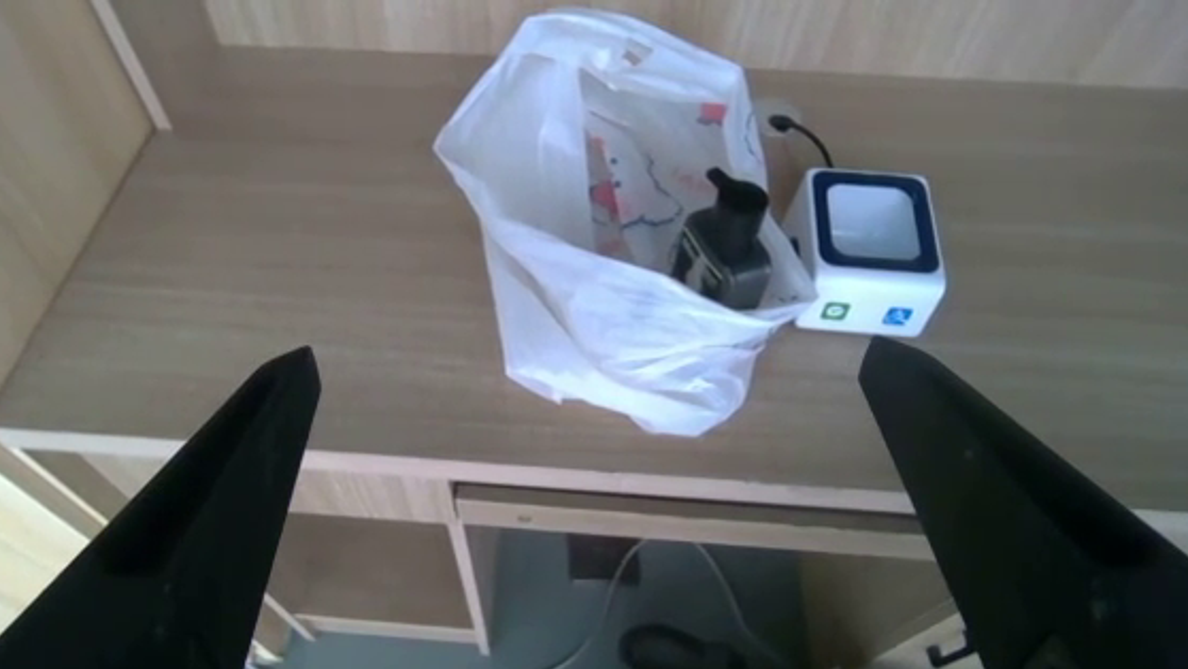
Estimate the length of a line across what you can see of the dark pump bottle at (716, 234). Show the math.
Physical size ≈ 5.9 cm
Opposite edges: (686, 221), (769, 258)
Apparent size = √((769 − 686)² + (258 − 221)²) = 91 px
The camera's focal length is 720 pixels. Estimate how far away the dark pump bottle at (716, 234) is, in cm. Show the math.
Distance from the camera = focal length × physical size / apparent size = 720 × 5.9 / 91 = 46.7 cm
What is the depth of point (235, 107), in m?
0.69
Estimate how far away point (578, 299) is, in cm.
44.8
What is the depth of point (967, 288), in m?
0.57
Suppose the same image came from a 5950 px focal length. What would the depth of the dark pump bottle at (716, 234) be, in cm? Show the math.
Distance from the camera = focal length × physical size / apparent size = 5950 × 5.9 / 91 = 385.8 cm
